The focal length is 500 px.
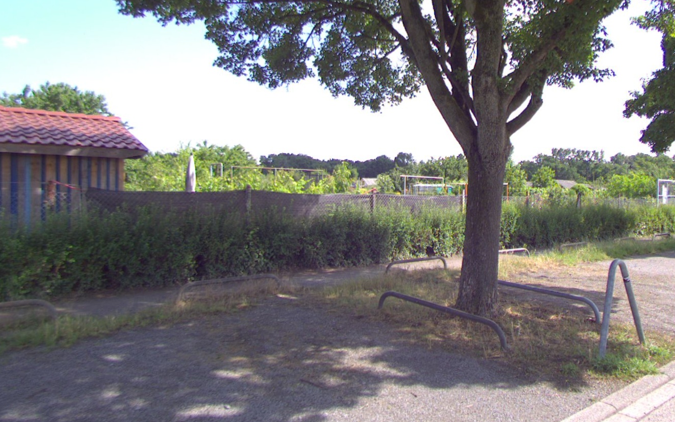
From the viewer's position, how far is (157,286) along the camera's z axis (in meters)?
8.42

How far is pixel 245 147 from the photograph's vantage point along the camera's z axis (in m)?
42.7

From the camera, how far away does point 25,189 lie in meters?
9.76

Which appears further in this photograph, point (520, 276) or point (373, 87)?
point (373, 87)

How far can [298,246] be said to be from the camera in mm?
10325

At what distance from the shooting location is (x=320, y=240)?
10250mm

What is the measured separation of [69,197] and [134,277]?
2.91 meters

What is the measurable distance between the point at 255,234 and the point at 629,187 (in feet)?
106

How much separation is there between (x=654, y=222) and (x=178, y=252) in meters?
18.9

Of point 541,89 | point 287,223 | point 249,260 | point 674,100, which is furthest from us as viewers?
point 674,100

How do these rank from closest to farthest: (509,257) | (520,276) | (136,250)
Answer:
(136,250) → (520,276) → (509,257)

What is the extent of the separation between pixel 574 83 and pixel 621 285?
12.6 feet

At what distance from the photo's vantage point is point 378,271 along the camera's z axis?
9196 mm

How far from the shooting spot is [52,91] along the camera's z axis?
41505 millimetres

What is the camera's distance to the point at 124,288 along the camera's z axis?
8.17 meters

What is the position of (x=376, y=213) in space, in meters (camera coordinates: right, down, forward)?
(0.89, 0.04, 11.31)

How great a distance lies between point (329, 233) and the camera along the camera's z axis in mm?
10401

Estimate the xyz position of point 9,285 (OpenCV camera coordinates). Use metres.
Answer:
(-4.34, 0.94, 7.24)

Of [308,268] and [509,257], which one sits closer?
[308,268]

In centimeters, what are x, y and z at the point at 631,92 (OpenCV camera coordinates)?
(1056, -412, 1710)

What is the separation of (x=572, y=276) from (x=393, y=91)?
15.9ft

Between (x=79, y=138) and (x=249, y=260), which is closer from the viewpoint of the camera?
(x=249, y=260)

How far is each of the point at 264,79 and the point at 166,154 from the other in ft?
75.4
